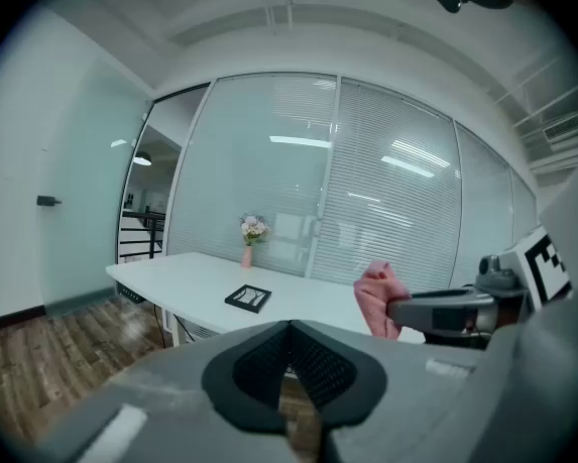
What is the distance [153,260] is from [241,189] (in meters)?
0.656

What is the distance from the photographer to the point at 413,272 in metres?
0.811

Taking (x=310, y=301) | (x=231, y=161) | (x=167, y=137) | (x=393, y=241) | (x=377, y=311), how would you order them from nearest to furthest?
(x=377, y=311) < (x=310, y=301) < (x=393, y=241) < (x=231, y=161) < (x=167, y=137)

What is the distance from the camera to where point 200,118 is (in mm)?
1018

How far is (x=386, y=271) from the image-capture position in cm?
15.1

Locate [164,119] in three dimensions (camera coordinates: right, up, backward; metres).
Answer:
(-1.722, 1.619, -1.508)

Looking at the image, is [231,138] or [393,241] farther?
[231,138]

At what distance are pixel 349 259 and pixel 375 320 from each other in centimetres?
78.0

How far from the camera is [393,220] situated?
0.839 m

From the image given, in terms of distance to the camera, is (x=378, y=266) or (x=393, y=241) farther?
(x=393, y=241)

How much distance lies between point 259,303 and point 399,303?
16.16 inches

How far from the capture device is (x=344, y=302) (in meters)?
0.585

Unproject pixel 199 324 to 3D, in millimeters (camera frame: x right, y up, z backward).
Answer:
(-224, -232, -307)

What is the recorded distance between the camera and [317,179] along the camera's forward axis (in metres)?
0.900

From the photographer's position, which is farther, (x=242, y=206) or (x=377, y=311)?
(x=242, y=206)

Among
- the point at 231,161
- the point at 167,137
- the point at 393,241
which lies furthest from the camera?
the point at 167,137

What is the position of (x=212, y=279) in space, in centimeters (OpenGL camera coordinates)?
(-30.9, -19.4, -55.3)

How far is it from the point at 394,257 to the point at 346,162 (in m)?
0.658

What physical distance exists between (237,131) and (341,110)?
0.750 meters

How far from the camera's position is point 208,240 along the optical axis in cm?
97.1

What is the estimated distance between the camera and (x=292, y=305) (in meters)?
0.491

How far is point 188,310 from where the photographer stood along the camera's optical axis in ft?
1.055

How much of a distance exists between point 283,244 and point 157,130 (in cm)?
237.6
